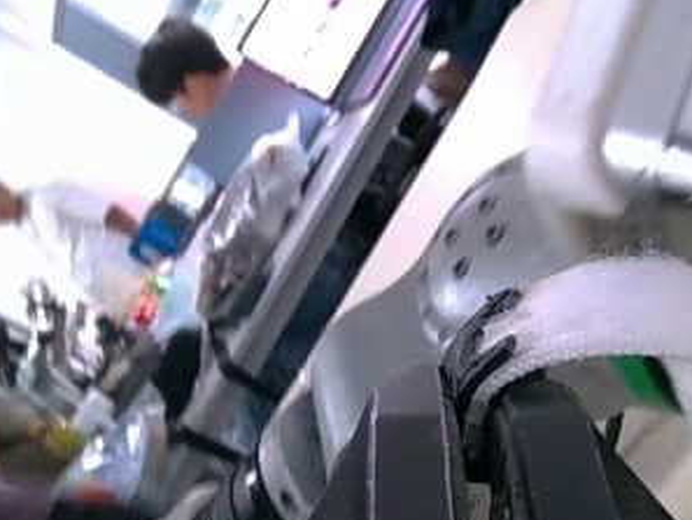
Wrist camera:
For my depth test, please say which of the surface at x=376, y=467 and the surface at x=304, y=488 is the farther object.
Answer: surface at x=304, y=488
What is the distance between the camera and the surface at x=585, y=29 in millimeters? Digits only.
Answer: 117
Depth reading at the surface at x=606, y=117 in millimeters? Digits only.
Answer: 114
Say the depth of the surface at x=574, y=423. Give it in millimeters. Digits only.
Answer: 78
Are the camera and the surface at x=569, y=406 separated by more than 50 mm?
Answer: Yep
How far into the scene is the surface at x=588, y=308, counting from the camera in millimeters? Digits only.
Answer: 97
